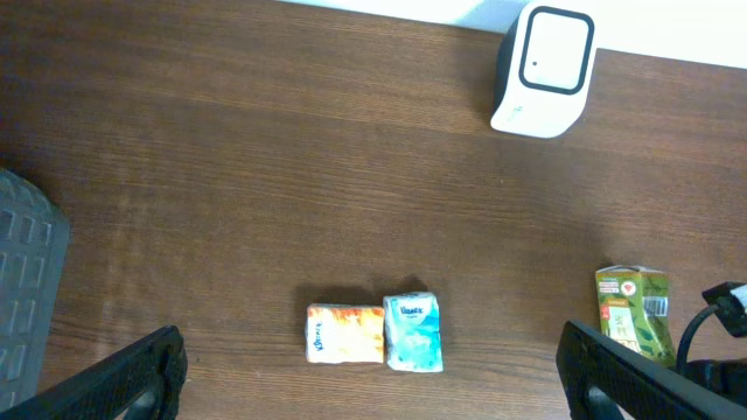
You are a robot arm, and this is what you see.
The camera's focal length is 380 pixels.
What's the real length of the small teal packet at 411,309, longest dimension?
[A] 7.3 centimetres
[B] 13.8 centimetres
[A]
